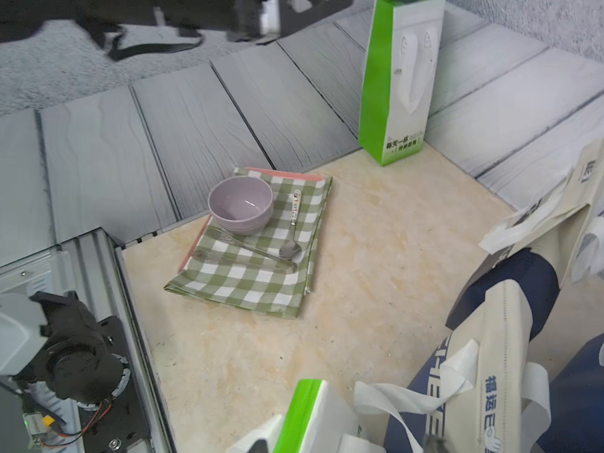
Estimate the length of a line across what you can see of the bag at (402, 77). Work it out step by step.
Physical size ≈ 13.6 cm
Opposite edges: (364, 71), (433, 82)
Size in the image = √((433 − 364)² + (82 − 71)²) = 70 px
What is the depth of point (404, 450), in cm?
26.9
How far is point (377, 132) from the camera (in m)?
0.64
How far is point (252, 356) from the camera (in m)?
0.45
